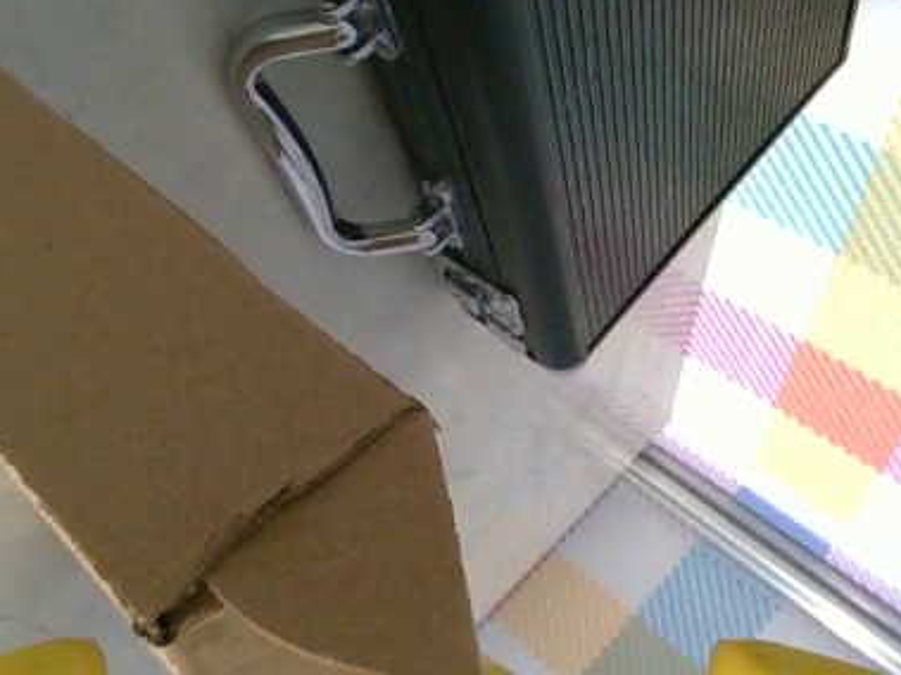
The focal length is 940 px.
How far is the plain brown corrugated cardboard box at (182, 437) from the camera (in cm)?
11.5
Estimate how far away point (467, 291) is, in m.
0.35
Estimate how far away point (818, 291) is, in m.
0.60
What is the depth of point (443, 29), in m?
0.22
